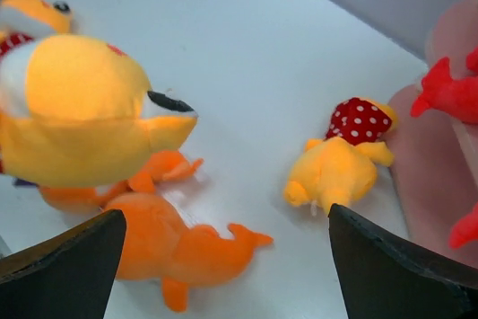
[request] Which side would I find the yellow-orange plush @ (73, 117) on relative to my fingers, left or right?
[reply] left
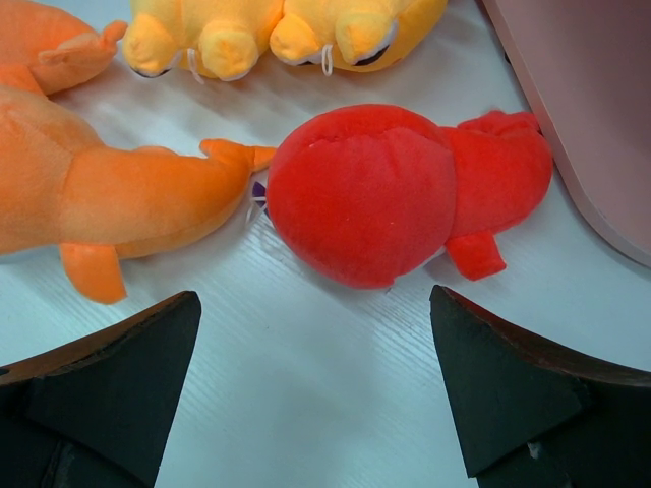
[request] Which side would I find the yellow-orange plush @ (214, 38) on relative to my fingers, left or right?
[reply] left
